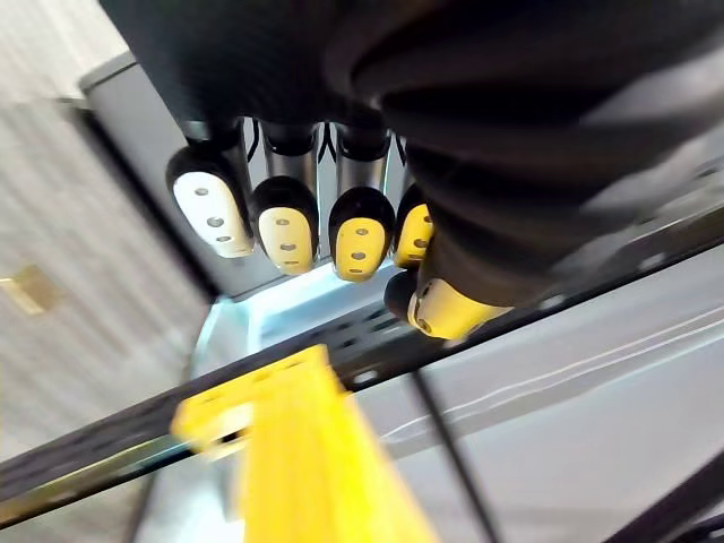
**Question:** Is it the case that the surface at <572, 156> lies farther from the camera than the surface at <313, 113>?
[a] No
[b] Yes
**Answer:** a

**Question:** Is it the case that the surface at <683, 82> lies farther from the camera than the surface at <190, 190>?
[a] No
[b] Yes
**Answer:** a

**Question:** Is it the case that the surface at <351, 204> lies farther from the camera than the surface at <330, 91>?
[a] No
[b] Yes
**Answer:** b

